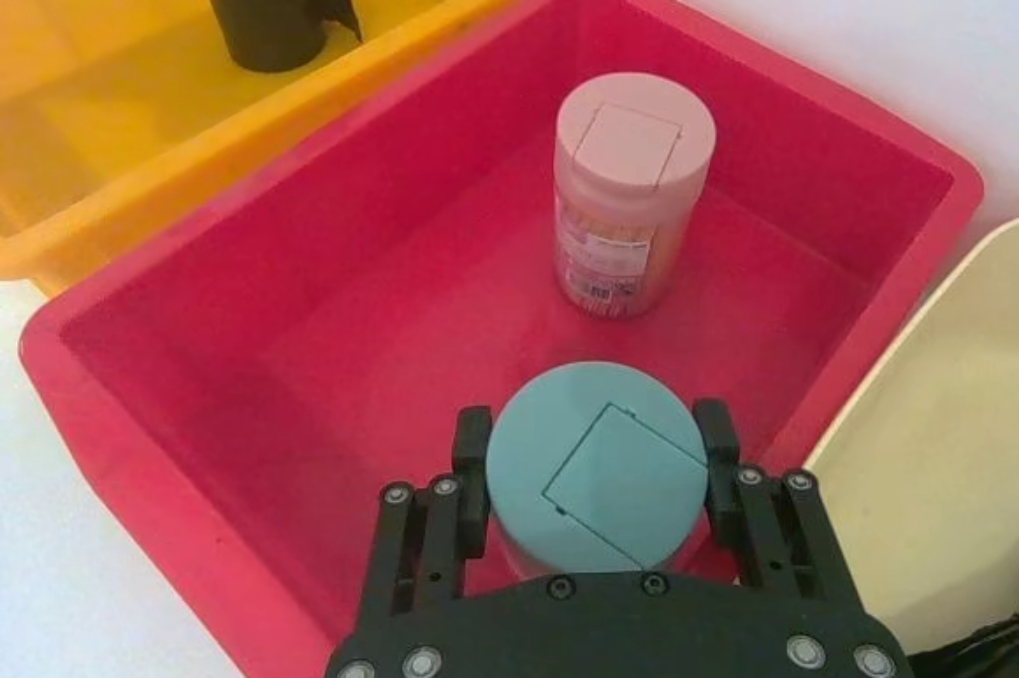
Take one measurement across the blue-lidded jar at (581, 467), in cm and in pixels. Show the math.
Actual size ≈ 4.5 cm
Opposite edges: (485, 467), (707, 467)
Apparent size = 707 - 485 = 222 px
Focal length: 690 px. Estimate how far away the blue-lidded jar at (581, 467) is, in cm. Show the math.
Distance from the camera = focal length * actual size / apparent size = 690 * 4.5 / 222 = 14.0 cm
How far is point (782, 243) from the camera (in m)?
0.28
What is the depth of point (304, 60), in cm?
33.3
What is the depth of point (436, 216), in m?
0.28
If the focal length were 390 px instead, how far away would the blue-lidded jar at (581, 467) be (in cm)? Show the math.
Distance from the camera = focal length * actual size / apparent size = 390 * 4.5 / 222 = 7.9 cm
